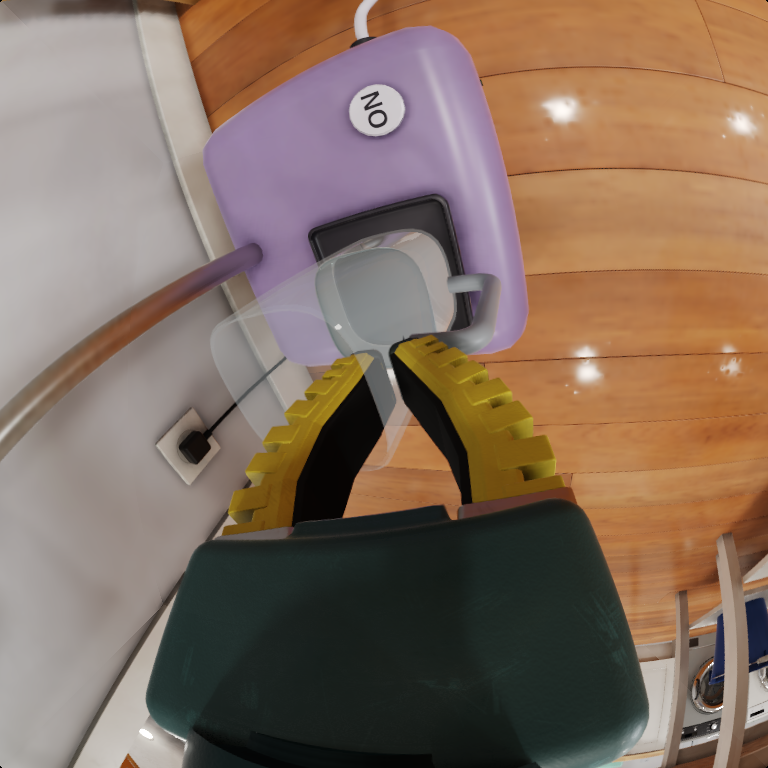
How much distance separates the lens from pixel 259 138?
0.730ft

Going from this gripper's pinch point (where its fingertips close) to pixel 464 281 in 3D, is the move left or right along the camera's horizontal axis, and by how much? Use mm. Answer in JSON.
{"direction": "right", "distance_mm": 51}

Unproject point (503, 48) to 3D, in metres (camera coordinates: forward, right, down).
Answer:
(0.226, 0.146, -0.410)

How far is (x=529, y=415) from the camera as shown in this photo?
0.076 m

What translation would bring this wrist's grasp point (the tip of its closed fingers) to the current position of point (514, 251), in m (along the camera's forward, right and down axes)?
(0.098, 0.103, -0.106)

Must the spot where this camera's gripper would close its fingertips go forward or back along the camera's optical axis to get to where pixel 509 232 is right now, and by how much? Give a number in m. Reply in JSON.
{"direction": "forward", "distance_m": 0.089}

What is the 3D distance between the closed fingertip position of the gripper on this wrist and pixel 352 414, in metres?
0.035

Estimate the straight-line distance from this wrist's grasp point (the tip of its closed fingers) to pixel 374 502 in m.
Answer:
0.844

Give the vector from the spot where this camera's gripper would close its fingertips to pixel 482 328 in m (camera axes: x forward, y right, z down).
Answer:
(0.000, 0.040, -0.022)

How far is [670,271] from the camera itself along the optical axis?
0.312 metres

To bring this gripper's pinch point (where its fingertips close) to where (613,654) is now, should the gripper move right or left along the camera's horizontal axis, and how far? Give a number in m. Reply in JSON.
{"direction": "right", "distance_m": 0.024}

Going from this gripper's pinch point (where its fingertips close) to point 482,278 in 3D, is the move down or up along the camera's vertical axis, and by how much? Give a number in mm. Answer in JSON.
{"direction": "up", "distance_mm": 67}

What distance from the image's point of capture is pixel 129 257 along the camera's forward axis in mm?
326

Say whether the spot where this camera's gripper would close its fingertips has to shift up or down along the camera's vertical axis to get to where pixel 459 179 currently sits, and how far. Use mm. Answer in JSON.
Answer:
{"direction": "up", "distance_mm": 148}

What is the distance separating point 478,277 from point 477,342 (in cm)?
8.8

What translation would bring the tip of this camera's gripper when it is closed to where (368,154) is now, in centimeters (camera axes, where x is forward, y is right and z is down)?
(7.1, -1.6, -17.6)

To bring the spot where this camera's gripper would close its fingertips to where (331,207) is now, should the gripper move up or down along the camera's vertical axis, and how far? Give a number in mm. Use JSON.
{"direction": "up", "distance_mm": 148}

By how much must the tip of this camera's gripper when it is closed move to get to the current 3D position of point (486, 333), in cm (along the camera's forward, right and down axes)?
(0.0, 4.2, -1.9)
